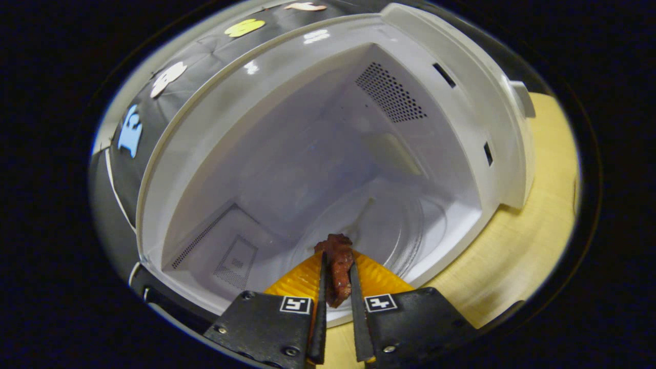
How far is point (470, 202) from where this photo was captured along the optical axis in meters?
0.118

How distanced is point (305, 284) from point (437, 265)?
11.5cm

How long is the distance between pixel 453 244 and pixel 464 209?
0.147 ft

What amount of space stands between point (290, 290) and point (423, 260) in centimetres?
11.8

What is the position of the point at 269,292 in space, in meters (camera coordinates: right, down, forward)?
(-0.035, 0.067, 0.070)

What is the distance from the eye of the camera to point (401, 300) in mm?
56

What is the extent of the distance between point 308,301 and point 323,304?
10 mm

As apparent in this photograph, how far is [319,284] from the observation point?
87 mm

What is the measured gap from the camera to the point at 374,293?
0.071 meters

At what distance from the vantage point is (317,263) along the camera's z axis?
0.379 feet

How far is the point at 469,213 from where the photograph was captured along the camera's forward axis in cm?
11.1

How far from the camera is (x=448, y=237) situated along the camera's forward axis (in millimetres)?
115

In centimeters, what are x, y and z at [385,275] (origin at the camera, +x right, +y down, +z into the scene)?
(3.6, 6.5, 8.9)

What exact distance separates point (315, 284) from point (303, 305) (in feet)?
0.097

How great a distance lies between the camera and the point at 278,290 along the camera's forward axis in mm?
74

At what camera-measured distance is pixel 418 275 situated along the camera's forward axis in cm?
10.8

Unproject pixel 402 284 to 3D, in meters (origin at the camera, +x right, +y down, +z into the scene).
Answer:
(0.044, 0.067, 0.076)
